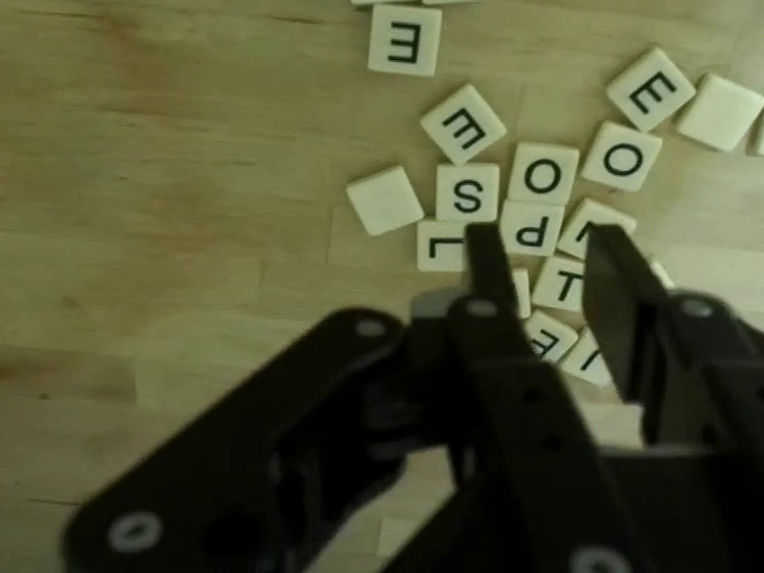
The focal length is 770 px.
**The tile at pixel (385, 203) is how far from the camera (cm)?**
23.5 centimeters.

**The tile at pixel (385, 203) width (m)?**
0.019 meters.

